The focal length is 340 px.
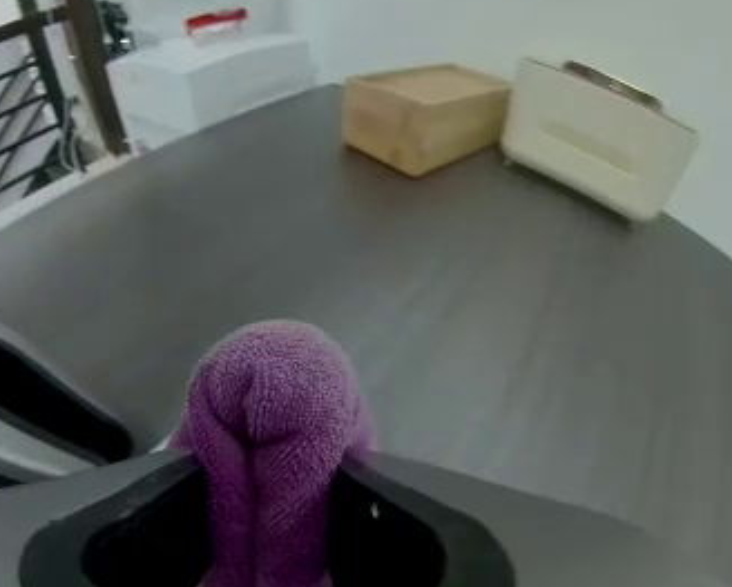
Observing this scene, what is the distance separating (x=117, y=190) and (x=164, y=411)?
28.3 centimetres

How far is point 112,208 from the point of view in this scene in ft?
0.906

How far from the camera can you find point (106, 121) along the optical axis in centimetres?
136.7

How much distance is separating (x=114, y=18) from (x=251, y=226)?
14.760ft

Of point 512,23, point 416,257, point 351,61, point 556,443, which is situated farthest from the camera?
point 351,61

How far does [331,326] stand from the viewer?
224 mm

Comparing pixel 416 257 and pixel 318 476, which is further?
pixel 416 257

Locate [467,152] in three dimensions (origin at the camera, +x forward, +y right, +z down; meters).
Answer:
(0.421, 0.134, -0.174)

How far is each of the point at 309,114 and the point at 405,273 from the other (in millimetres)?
348

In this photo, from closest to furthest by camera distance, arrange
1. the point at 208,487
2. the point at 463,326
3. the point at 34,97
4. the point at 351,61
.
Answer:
the point at 208,487
the point at 463,326
the point at 351,61
the point at 34,97

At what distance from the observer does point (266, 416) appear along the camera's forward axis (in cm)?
8.4

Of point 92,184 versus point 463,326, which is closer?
point 463,326

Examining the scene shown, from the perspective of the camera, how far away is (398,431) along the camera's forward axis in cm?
18.4

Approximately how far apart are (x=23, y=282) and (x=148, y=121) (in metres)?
0.422

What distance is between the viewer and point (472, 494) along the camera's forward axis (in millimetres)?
76

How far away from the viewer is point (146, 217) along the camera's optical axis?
27.3cm

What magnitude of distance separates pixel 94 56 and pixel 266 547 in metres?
2.122

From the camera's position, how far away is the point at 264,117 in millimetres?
458

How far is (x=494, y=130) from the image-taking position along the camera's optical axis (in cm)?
44.3

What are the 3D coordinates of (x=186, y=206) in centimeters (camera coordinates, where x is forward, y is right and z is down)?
(29.1, -17.3, -8.7)

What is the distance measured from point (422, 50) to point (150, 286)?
0.535 metres

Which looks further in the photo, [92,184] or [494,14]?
[494,14]

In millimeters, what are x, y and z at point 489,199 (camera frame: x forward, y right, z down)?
(361, 134, -97)
